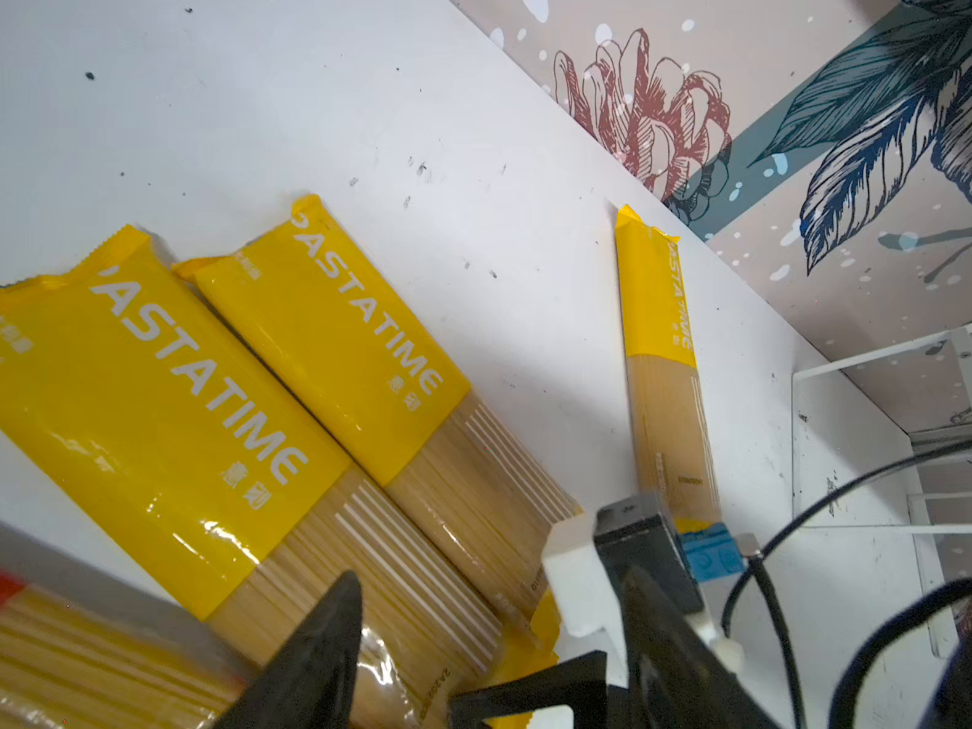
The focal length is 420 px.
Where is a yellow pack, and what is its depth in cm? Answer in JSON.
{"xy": [95, 360], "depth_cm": 17.1}
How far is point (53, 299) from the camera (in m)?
0.172
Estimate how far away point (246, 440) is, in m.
0.189
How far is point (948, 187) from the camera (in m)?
0.464
